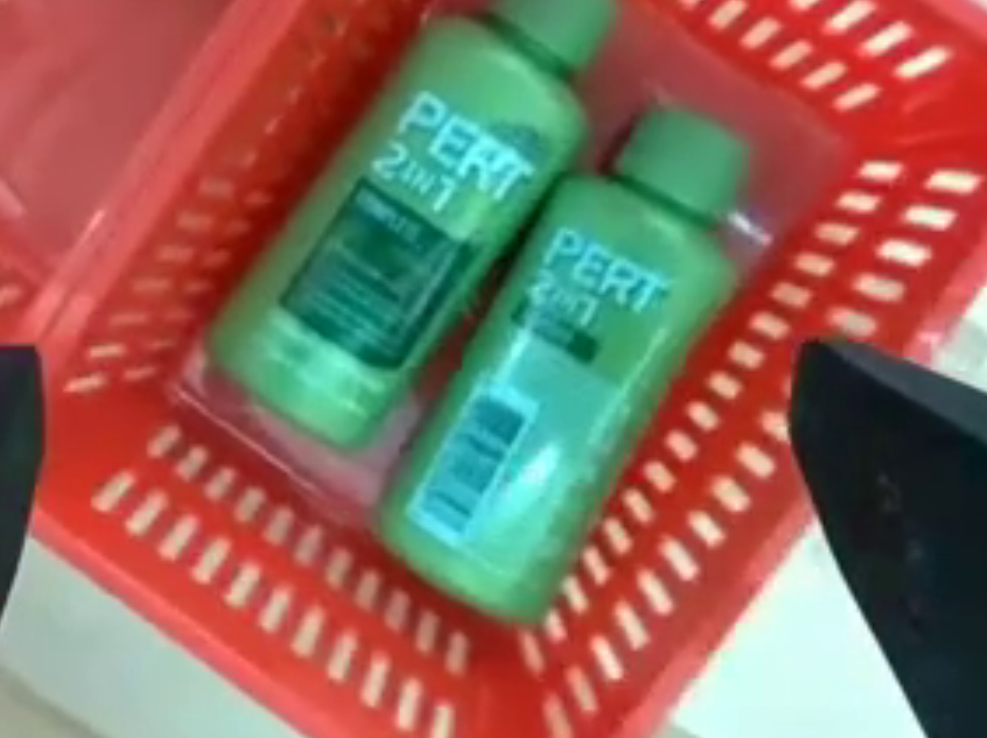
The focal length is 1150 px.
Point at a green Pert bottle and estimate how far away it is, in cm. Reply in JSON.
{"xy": [337, 316], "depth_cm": 20.8}
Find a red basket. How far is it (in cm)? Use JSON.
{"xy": [488, 718], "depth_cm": 20.5}
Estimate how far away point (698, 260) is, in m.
0.205
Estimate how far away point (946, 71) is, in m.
0.183
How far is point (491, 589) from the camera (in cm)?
20.8
